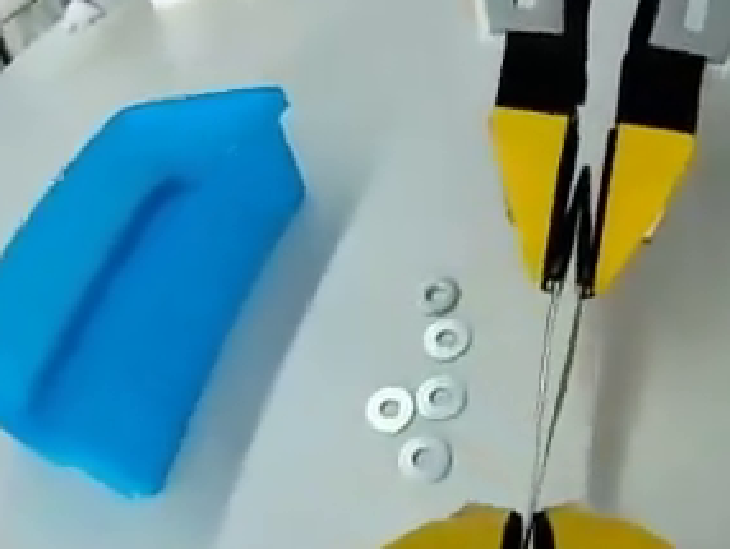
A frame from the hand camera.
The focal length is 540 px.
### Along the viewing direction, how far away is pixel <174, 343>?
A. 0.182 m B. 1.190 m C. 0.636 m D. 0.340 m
A.

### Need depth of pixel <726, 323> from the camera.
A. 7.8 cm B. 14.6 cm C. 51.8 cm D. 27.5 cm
B.

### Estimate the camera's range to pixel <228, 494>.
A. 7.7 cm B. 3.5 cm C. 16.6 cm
C.

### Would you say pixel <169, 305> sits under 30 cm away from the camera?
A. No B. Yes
B.

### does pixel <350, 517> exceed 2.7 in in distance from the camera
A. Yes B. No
A.

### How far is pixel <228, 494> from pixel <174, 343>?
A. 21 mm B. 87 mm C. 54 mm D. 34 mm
C.

